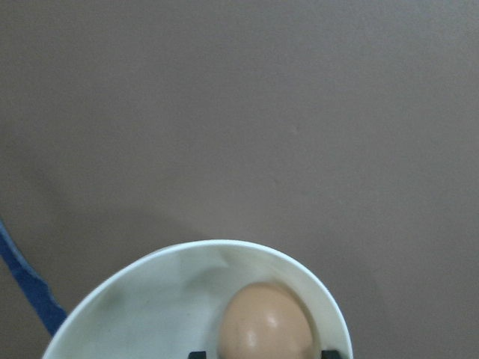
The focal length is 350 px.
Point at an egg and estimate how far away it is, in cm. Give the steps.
Location: (265, 324)
Edge pixels: (221, 320), (308, 320)
Size in pixels = 308 - 221 = 87 px
Physical size ~ 3.9 cm
Distance from the camera = focal length * physical size / size in pixels = 350 * 3.9 / 87 = 15.7 cm
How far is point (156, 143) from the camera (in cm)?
16.1
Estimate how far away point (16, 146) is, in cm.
14.5
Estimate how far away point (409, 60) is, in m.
0.200
